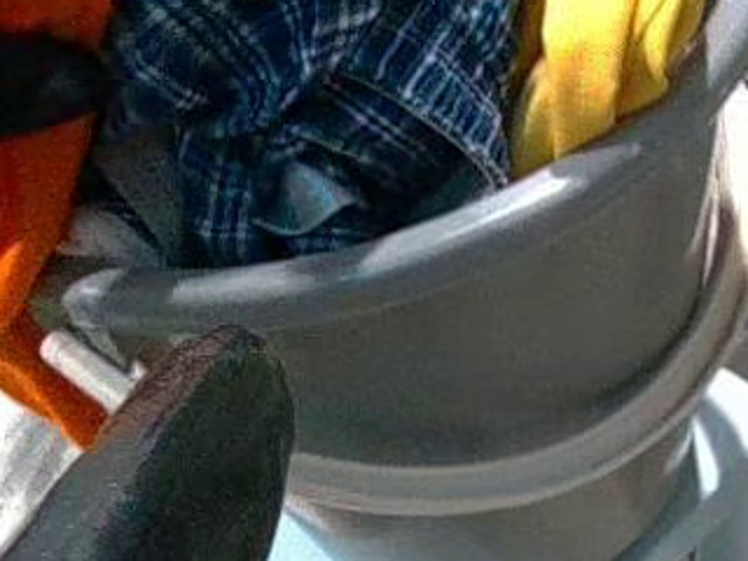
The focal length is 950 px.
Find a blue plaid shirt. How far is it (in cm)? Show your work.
Position in the image: (314, 5)
Endpoints: (113, 59), (510, 59)
Apparent size = 510 − 113 = 397 px
Physical size ≈ 10.8 cm
Depth = focal length × physical size ÷ apparent size = 950 × 10.8 ÷ 397 = 25.8 cm
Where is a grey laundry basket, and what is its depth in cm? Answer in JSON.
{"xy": [471, 335], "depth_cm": 29.2}
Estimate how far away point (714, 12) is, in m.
0.283
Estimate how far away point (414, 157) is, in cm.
27.5
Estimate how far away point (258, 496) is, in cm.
9.0
